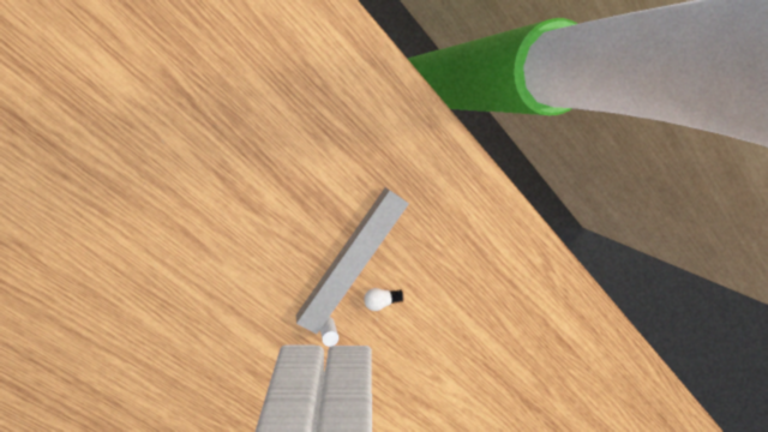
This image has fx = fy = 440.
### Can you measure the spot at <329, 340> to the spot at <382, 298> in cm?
6.5 centimeters

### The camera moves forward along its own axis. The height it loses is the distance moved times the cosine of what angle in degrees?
21°

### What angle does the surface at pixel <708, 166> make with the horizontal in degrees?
90°

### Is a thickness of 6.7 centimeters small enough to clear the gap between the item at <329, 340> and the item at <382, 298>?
no

